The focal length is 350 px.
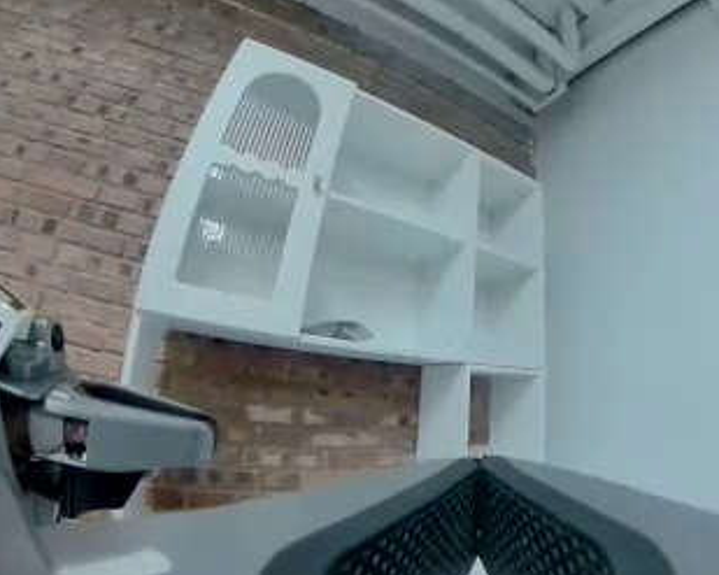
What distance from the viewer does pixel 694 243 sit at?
71.6cm

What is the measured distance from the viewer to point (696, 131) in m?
0.735

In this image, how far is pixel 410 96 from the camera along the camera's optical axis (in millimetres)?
1322

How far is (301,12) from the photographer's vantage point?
122.1cm

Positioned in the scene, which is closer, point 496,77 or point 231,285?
point 231,285

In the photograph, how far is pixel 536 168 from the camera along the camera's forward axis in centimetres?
148.1

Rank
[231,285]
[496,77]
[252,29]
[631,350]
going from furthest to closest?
[496,77] > [252,29] > [631,350] > [231,285]

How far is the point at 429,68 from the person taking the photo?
1.401 metres

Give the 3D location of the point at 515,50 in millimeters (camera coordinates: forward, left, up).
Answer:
(1186, -576, 1000)

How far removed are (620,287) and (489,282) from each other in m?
0.455

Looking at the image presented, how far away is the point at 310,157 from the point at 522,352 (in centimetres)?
77.7

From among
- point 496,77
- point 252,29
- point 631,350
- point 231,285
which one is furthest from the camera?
point 496,77

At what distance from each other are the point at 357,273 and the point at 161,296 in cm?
52.7

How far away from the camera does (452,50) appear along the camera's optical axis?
4.140 feet

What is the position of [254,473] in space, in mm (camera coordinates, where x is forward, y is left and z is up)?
(882, 288, -467)

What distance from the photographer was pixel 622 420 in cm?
84.2

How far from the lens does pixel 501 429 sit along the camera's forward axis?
0.980 metres

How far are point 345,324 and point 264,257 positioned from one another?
233 millimetres

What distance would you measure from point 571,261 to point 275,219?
3.466 ft

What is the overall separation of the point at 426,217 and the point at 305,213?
1.671 feet

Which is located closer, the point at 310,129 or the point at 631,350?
the point at 310,129

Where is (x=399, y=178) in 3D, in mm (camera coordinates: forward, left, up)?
(1129, -118, 357)

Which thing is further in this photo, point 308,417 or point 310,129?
point 308,417
